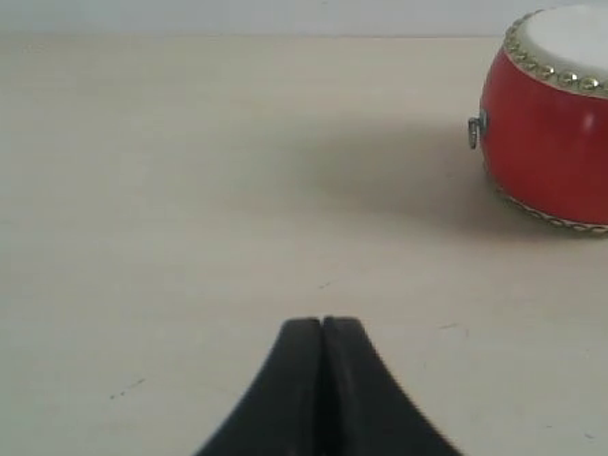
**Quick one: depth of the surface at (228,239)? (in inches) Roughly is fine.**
It's roughly 16 in from the lens.

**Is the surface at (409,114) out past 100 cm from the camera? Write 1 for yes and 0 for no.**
0

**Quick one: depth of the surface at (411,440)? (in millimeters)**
80 mm.

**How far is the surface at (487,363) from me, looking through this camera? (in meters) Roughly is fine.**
0.34 m from the camera.

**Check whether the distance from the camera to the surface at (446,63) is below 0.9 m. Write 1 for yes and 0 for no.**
1

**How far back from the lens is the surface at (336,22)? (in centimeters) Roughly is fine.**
Approximately 66 cm.

